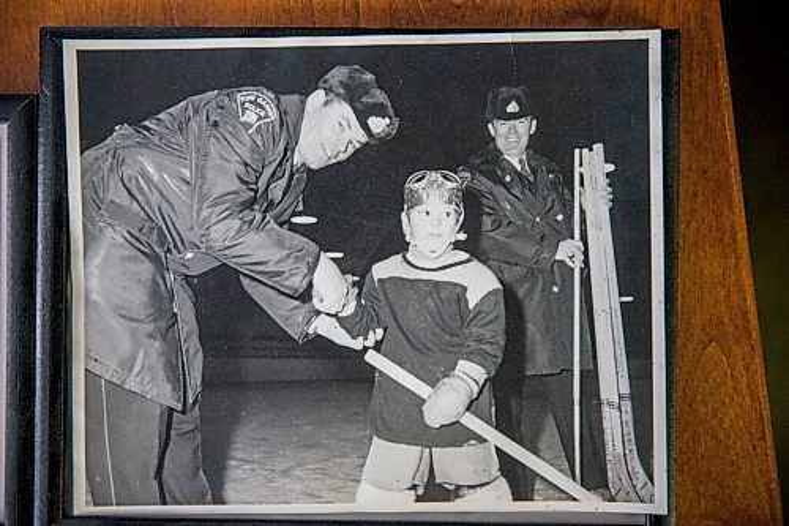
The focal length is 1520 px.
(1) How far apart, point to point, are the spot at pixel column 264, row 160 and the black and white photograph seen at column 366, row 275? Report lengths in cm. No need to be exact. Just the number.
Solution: 7
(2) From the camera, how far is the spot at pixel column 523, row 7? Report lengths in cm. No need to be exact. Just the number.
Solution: 66
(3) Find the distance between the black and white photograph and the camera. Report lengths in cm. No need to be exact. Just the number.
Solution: 65
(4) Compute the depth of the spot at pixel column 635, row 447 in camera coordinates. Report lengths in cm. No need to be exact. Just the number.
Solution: 64
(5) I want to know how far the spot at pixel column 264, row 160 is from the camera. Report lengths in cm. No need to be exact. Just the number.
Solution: 65
